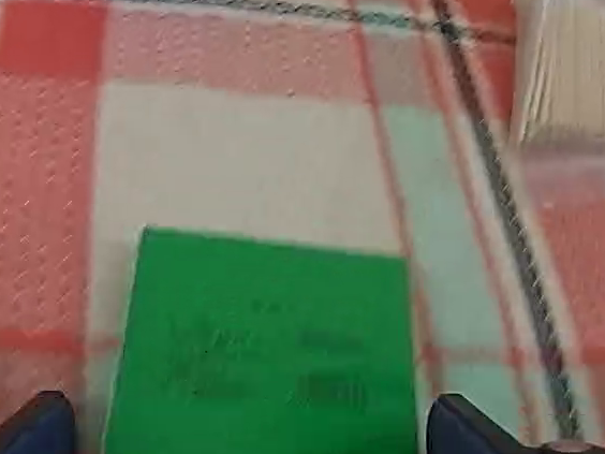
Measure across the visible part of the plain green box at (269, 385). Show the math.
Physical size ≈ 5.6 cm
Endpoints: (115, 369), (416, 401)
Size in pixels = √((416 - 115)² + (401 - 369)²) = 303 px
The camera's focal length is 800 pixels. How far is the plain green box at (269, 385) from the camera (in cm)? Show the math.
Distance from the camera = focal length × physical size / size in pixels = 800 × 5.6 / 303 = 14.8 cm
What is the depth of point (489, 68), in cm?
25.6
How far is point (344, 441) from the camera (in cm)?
13.9
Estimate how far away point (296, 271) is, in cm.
16.0
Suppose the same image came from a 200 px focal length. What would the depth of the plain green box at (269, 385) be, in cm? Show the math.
Distance from the camera = focal length × physical size / size in pixels = 200 × 5.6 / 303 = 3.7 cm
